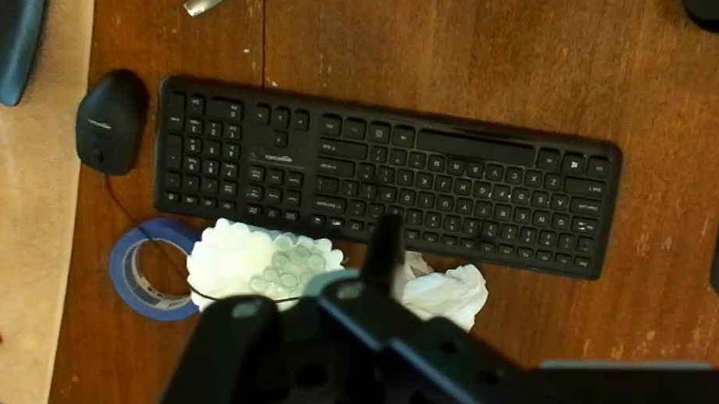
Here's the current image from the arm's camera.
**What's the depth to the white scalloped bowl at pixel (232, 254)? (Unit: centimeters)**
55.9 centimeters

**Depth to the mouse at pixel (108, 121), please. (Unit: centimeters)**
55.3 centimeters

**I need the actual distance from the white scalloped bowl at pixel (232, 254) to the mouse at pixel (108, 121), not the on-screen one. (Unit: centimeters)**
17.4 centimeters

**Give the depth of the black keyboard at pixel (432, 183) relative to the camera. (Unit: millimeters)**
563 millimeters

